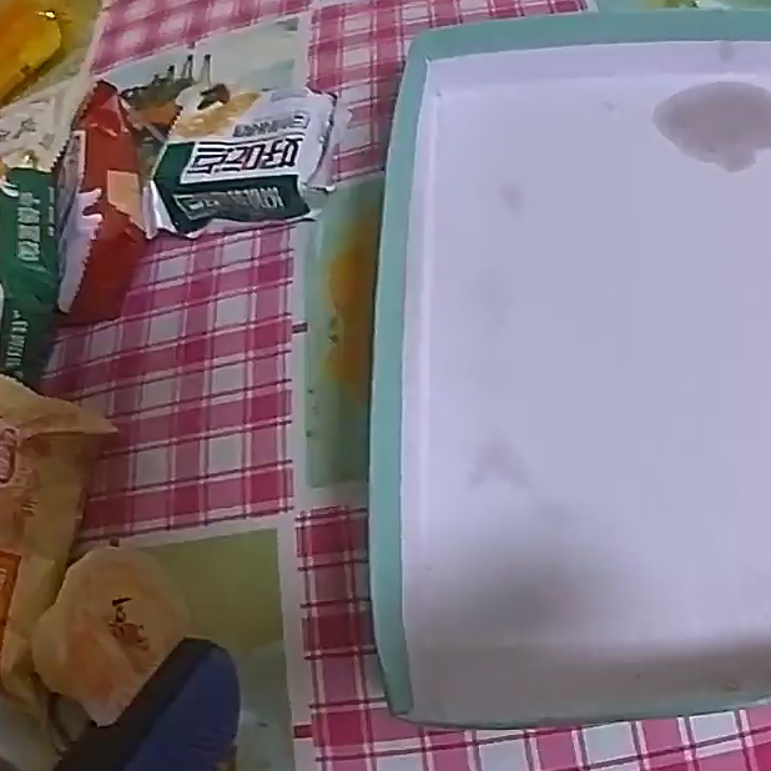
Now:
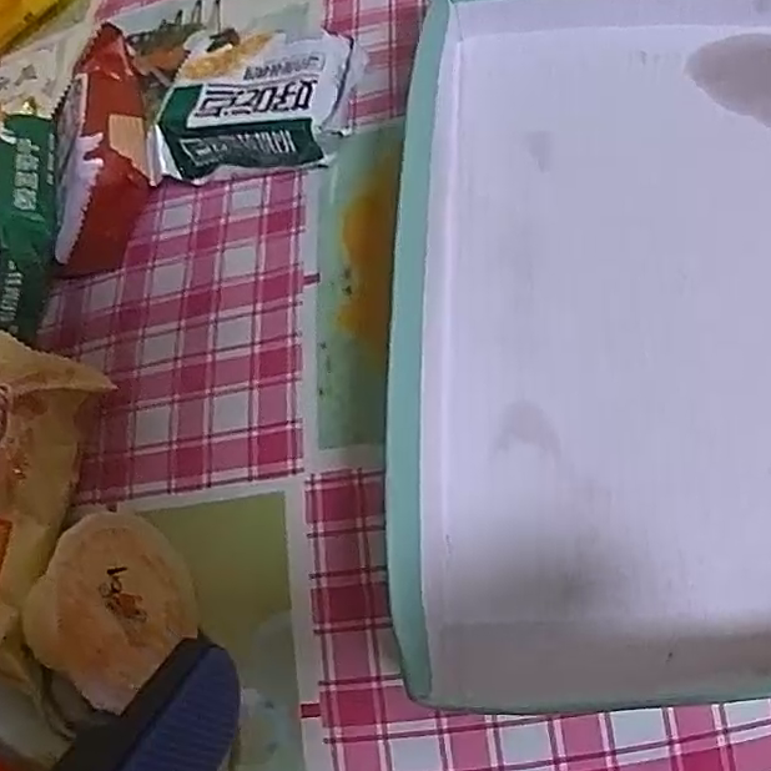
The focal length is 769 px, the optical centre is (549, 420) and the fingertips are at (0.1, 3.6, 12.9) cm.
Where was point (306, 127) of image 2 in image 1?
[292, 184]
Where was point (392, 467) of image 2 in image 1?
[374, 502]
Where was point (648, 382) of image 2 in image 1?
[613, 417]
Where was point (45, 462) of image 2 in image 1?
[51, 500]
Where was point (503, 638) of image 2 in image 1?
[479, 658]
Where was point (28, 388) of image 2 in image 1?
[33, 431]
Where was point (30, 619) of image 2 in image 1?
[39, 647]
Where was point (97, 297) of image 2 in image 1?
[98, 345]
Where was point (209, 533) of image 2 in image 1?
[206, 567]
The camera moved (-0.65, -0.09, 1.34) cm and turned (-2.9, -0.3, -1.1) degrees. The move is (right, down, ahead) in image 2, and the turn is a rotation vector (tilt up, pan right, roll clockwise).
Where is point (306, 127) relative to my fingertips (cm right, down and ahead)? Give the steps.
Match in image 1: (292, 184)
Lens distortion: too large to triangulate
Depth ≈ 21.6 cm
Right of the camera ≈ -7.5 cm
Down from the camera ≈ -9.0 cm
Offset = (right, down, depth) - fingertips = (-7.5, -9.0, 21.6) - (0.1, 3.6, 12.9) = (-7.6, -12.6, 8.7) cm
Between the fingers? no
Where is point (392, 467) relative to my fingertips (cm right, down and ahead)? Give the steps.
Match in image 1: (374, 502)
Lens distortion: too large to triangulate
Depth ≈ 16.4 cm
Right of the camera = (x - centre x) × depth / focal length = (392 - 549) × 16.4 / 769 = -3.3 cm
Down from the camera = (y - centre y) × depth / focal length = (467 - 420) × 16.4 / 769 = 1.0 cm
Offset = (right, down, depth) - fingertips = (-3.3, 1.0, 16.4) - (0.1, 3.6, 12.9) = (-3.4, -2.6, 3.5) cm
Between the fingers? no
